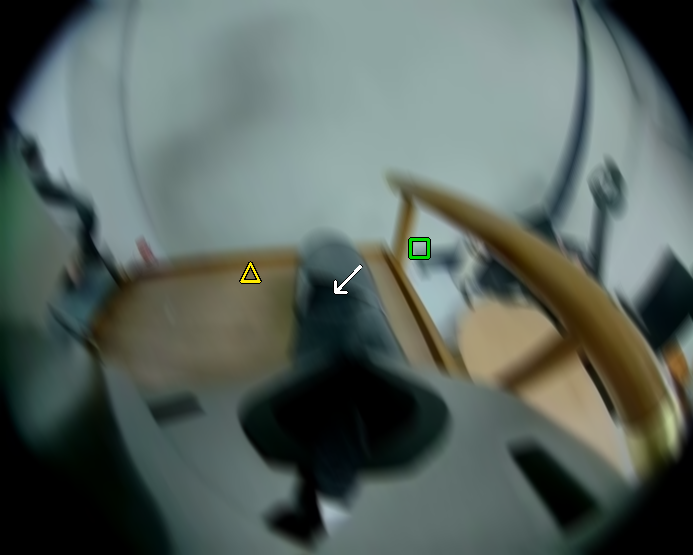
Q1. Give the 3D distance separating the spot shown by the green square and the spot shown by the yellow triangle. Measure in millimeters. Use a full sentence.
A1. Going straight from the spot shown by the green square to the spot shown by the yellow triangle covers 536 millimeters.

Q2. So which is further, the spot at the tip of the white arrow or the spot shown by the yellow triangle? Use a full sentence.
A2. Of the spot at the tip of the white arrow and the spot shown by the yellow triangle, the more remote from the camera is the spot shown by the yellow triangle.

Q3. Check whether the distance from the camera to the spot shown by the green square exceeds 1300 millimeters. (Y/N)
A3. N

